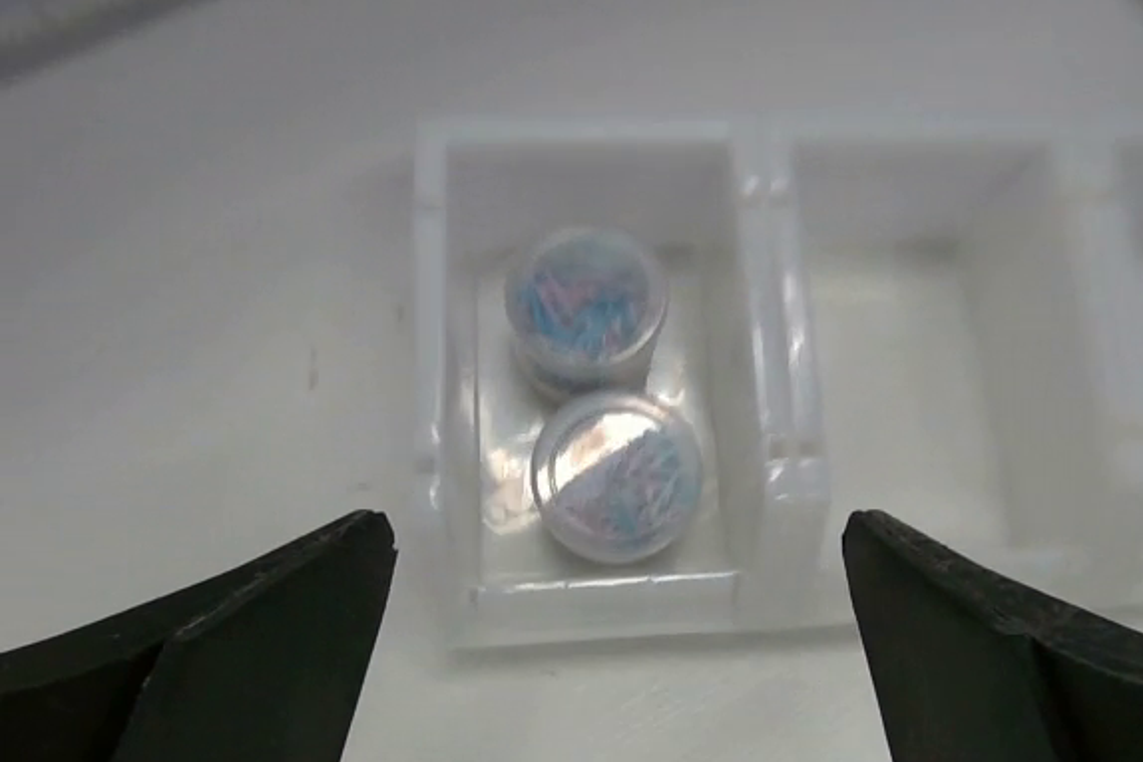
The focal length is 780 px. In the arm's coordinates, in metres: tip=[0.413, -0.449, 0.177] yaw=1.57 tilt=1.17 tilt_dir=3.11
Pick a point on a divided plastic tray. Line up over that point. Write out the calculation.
Divided plastic tray: at (596, 140)
Spot straight below the gripper: (600, 582)
Gap right in the picture ≈ -0.003 m
Gap up in the picture ≈ 0.141 m
Picture right, in the arm's axes = (cos(yaw), sin(yaw)) = (cos(1.57), sin(1.57)) = (0.001, 1.000)
Picture up, in the arm's axes = (-sin(yaw), cos(yaw)) = (-1.000, 0.001)
Move = gap right · picture right + gap up · picture up = -0.003 · (0.001, 1.000) + 0.141 · (-1.000, 0.001) = (-0.141, -0.003) m
New position = tip + move = (0.413, -0.449) + (-0.141, -0.003) = (0.272, -0.452) m
Distance to move = √((-0.141)² + (-0.003)²) = 0.141 m
Lined up before the move (within 0.02 m)? 0.141 ≥ 0.02, so no
